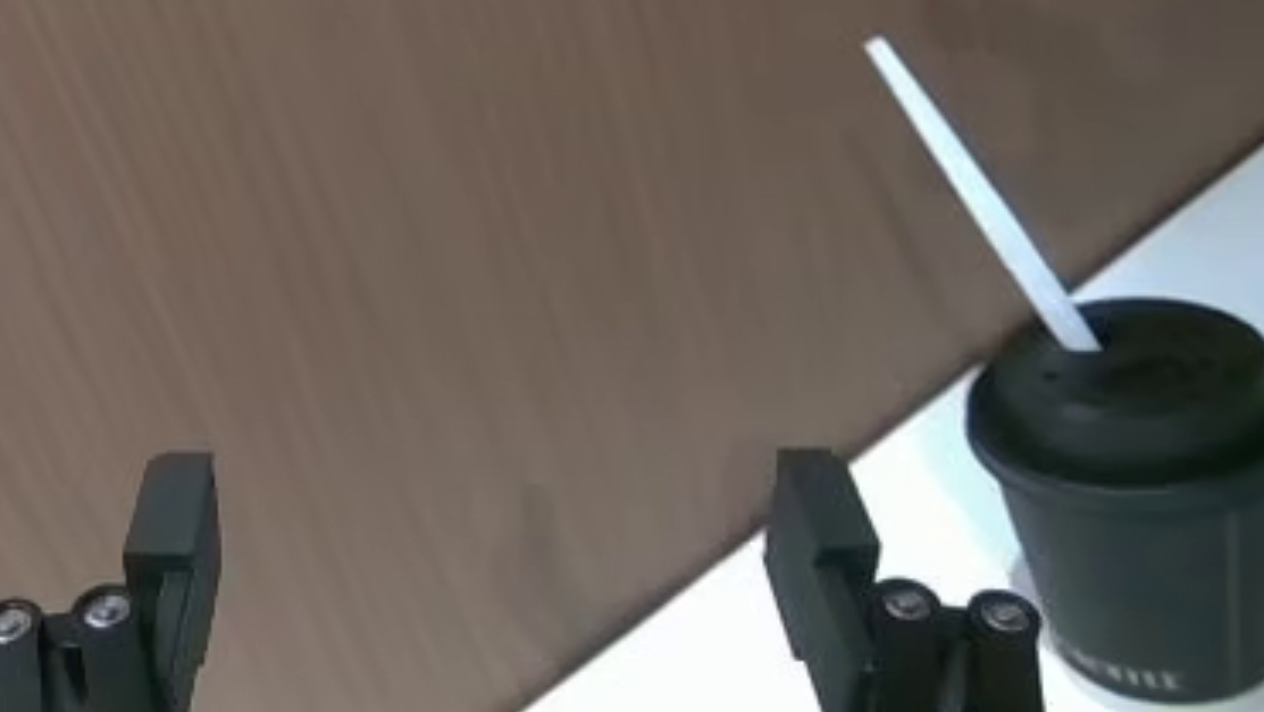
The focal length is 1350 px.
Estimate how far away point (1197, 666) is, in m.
0.368
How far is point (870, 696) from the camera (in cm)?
15.3
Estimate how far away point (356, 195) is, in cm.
41.8
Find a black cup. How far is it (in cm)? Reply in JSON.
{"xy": [1143, 454], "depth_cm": 34.7}
